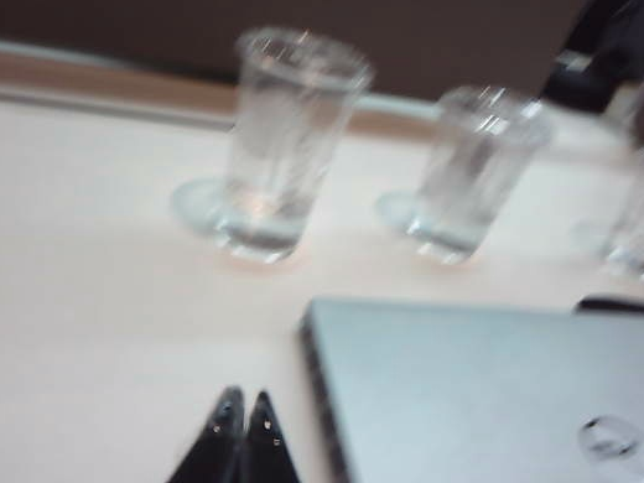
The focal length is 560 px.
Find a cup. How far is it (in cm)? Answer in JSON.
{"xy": [305, 79], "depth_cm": 34.0}
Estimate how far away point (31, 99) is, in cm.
56.2
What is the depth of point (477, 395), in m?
0.326
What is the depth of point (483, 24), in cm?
74.6
